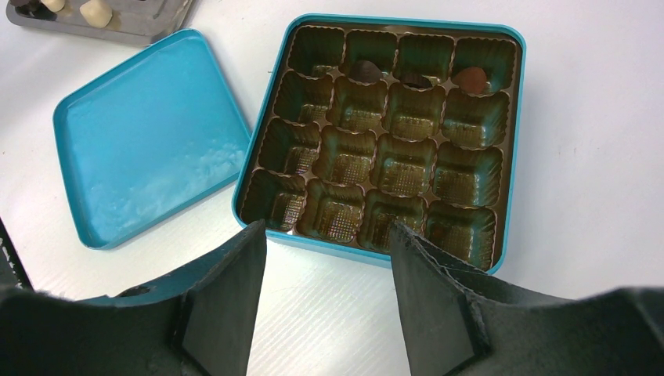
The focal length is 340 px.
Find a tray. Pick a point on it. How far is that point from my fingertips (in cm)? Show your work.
Where the fingertips would meet: at (326, 227), depth: about 15.0 cm
Tray: at (379, 153), depth: about 26.8 cm
Ahead = object depth - fingertip depth = 26.8 - 15.0 = 11.8 cm
Right of the fingertips: about 4.0 cm
Down from the fingertips: about -4.5 cm
Total distance = sqrt(ahead^2 + right^2 + down^2) = sqrt(11.8^2 + 4.0^2 + (-4.5)^2) = 13.2 cm
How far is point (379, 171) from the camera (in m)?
0.274
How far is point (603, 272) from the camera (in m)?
0.238
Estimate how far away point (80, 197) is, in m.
0.332
